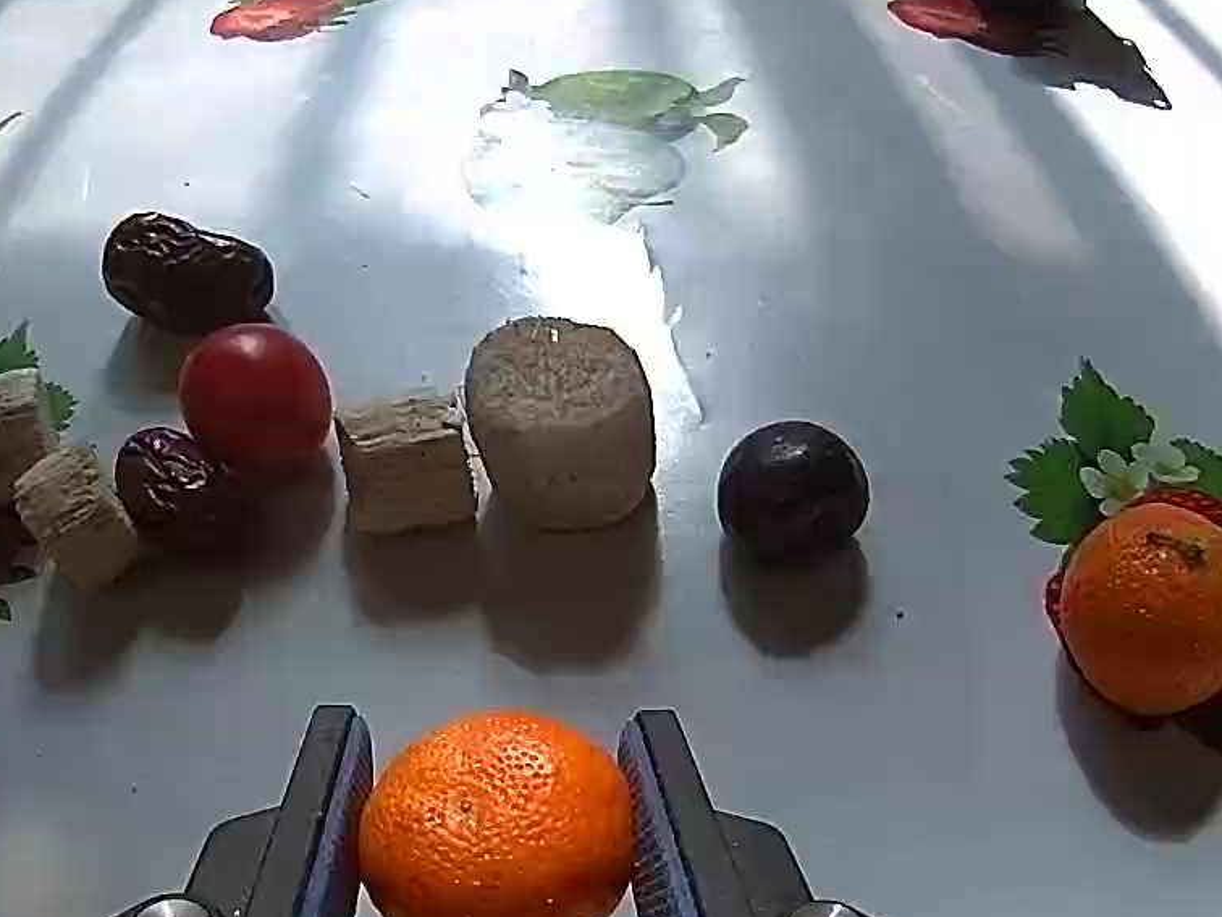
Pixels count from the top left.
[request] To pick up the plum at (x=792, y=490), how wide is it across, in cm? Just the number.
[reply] 2.7
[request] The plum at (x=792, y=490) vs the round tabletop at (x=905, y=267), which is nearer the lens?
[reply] plum
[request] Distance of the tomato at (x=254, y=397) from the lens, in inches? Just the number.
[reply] 7.3
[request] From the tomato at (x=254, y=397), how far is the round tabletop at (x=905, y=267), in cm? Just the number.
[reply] 15.2
